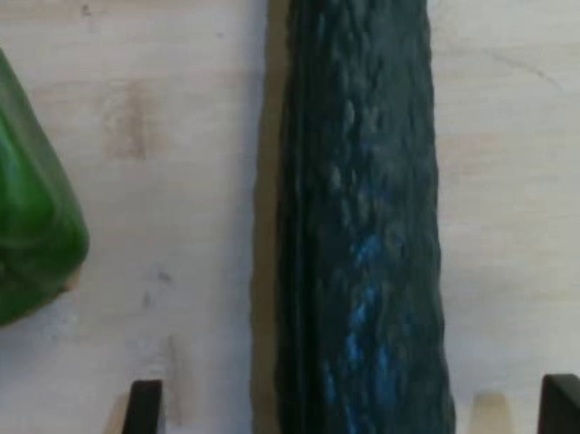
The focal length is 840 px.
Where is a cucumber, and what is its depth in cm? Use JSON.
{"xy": [365, 401], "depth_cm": 17.4}
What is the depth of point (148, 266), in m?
0.22
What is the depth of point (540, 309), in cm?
22.0
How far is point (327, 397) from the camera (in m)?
0.18
